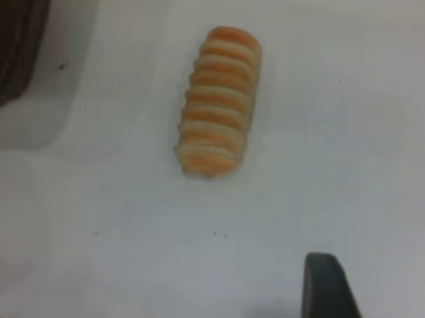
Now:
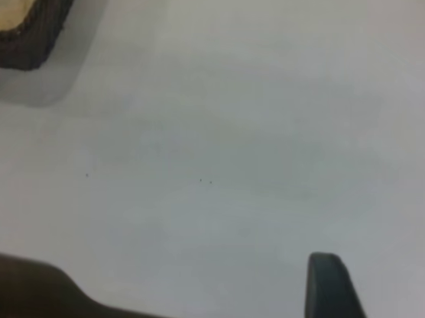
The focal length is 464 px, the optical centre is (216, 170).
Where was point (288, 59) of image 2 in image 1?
[305, 90]
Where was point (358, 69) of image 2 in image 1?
[382, 96]
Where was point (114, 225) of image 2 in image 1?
[128, 287]
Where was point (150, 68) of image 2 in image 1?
[157, 109]
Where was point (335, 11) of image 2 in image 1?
[355, 28]
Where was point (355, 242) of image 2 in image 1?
[381, 296]
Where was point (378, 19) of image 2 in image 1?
[404, 35]
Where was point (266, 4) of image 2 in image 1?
[279, 26]
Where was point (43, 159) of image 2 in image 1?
[52, 218]
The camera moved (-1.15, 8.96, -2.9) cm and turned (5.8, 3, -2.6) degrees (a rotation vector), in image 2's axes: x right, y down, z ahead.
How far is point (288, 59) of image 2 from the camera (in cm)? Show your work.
Match in image 1: (305, 90)
Lens distortion: small
Corrected for the turn = (305, 90) rotated by (-5.8, -3, 2.6) degrees = (282, 142)
Parallax in y = 142 - 59 = 83 px
Pixels from centre = 142 - 170 = -28 px
Depth = (focal length × move down - pixels from centre × move ahead) / parallax = (464 × 8.96 - (-28) × (-2.9)) / 83 = (4157.44 - 81.2) / 83 = 4076.24 / 83 = 49.1 cm
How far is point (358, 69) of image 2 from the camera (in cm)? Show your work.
Match in image 1: (382, 96)
Lens distortion: small
Corrected for the turn = (382, 96) rotated by (-5.8, -3, 2.6) degrees = (356, 151)
Parallax in y = 151 - 69 = 82 px
Pixels from centre = 151 - 170 = -19 px
Depth = (focal length × move down - pixels from centre × move ahead) / parallax = (464 × 8.96 - (-19) × (-2.9)) / 82 = (4157.44 - 55.1) / 82 = 4102.34 / 82 = 50.0 cm
